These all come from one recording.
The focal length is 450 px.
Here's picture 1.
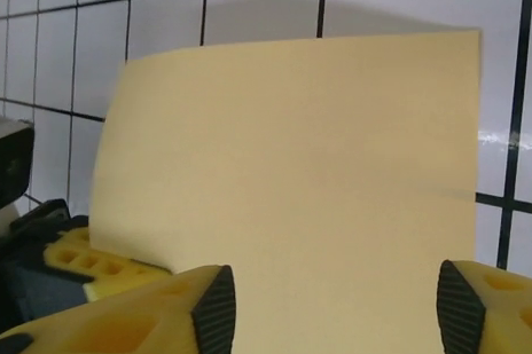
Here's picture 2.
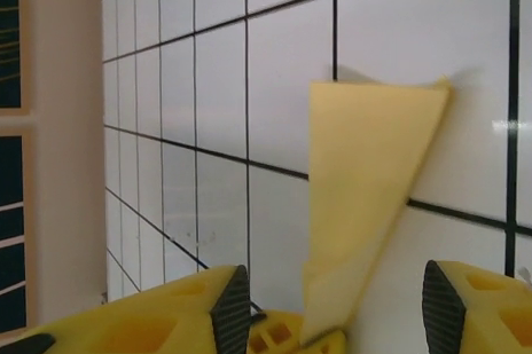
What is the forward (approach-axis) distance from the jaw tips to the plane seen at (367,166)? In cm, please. 11.4 cm.
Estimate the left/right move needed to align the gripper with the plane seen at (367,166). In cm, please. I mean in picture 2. 1.7 cm to the right.
